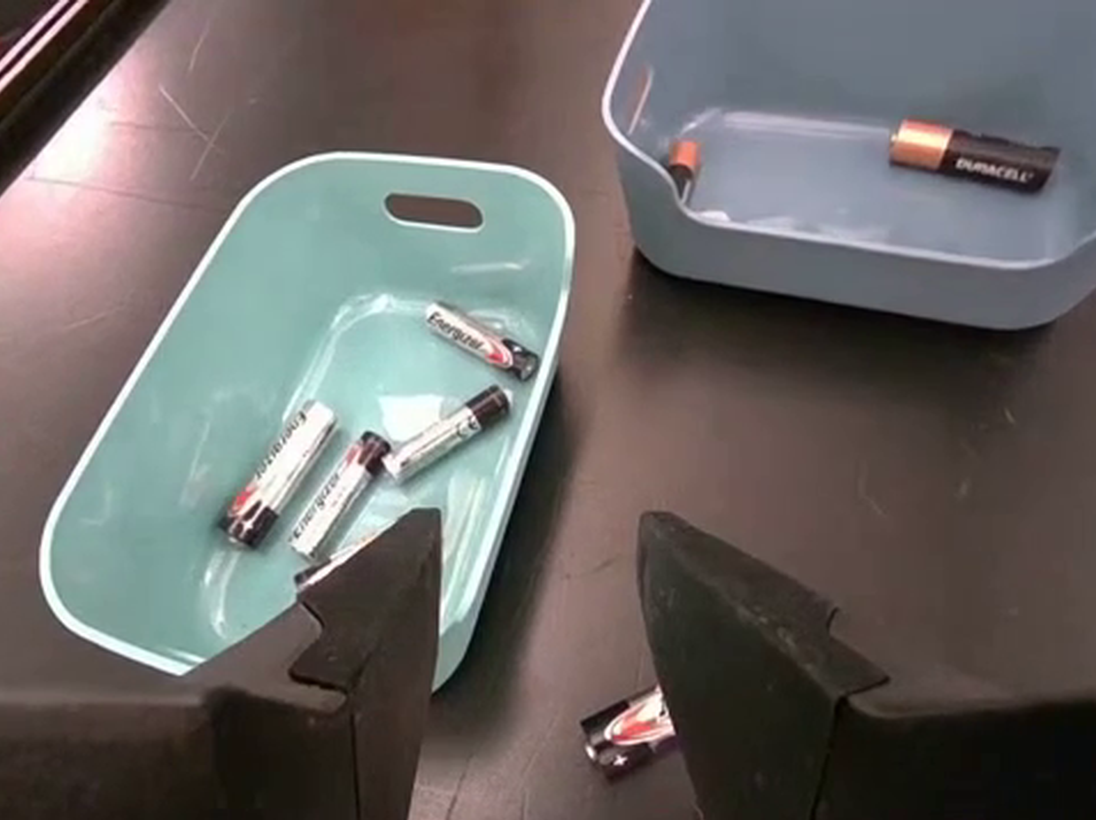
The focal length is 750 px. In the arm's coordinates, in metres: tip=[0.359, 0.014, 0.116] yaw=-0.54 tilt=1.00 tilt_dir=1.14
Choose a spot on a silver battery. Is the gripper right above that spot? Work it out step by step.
Silver battery: pixel (474, 416)
Where the gripper would land: (579, 723)
Error right in the image ~ -0.024 m
Error up in the image ~ 0.086 m
Image right, in the arm's axes = (cos(yaw), sin(yaw)) = (cos(-0.54), sin(-0.54)) = (0.858, -0.514)
Image up, in the arm's axes = (-sin(yaw), cos(yaw)) = (0.514, 0.858)
Move = error right * image right + error up * image up = -0.024 * (0.858, -0.514) + 0.086 * (0.514, 0.858) = (0.024, 0.086) m
Goal = tip + move = (0.359, 0.014) + (0.024, 0.086) = (0.383, 0.100) m
Length of the move = sqrt(0.024**2 + 0.086**2) = 0.089 m
Lined up (within 0.02 m)? 0.089 >= 0.02, so no
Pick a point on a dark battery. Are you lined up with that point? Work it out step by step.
Dark battery: pixel (628, 731)
Where the gripper would land: (579, 723)
Error right in the image ~ 0.011 m
Error up in the image ~ -0.004 m
Image right, in the arm's axes = (cos(yaw), sin(yaw)) = (cos(-0.54), sin(-0.54)) = (0.858, -0.514)
Image up, in the arm's axes = (-sin(yaw), cos(yaw)) = (0.514, 0.858)
Move = error right * image right + error up * image up = 0.011 * (0.858, -0.514) + (-0.004) * (0.514, 0.858) = (0.007, -0.009) m
Goal = tip + move = (0.359, 0.014) + (0.007, -0.009) = (0.366, 0.005) m
Length of the move = sqrt(0.007**2 + (-0.009)**2) = 0.011 m
Lined up (within 0.02 m)? 0.011 < 0.02, so yes
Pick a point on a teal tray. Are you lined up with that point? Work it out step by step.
Teal tray: pixel (295, 322)
Where the gripper would land: (579, 723)
Error right in the image ~ -0.082 m
Error up in the image ~ 0.122 m
Image right, in the arm's axes = (cos(yaw), sin(yaw)) = (cos(-0.54), sin(-0.54)) = (0.858, -0.514)
Image up, in the arm's axes = (-sin(yaw), cos(yaw)) = (0.514, 0.858)
Move = error right * image right + error up * image up = -0.082 * (0.858, -0.514) + 0.122 * (0.514, 0.858) = (-0.008, 0.147) m
Goal = tip + move = (0.359, 0.014) + (-0.008, 0.147) = (0.351, 0.161) m
Length of the move = sqrt((-0.008)**2 + 0.147**2) = 0.147 m
Lined up (within 0.02 m)? 0.147 >= 0.02, so no
